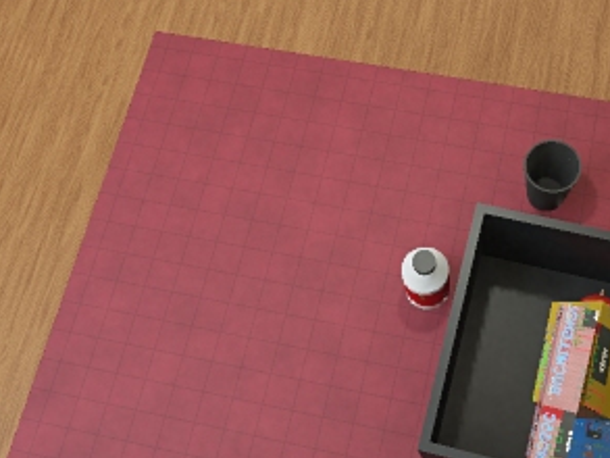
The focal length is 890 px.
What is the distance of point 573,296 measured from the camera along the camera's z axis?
3.840 feet

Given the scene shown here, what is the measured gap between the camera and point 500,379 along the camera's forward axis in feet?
3.778

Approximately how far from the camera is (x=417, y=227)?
1.243 metres

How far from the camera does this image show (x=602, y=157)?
4.038 ft

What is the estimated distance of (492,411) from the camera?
3.742 feet

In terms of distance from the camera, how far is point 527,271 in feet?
3.912

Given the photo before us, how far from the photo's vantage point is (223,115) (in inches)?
53.26

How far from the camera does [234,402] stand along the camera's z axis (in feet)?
3.957

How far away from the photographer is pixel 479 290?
3.922 ft
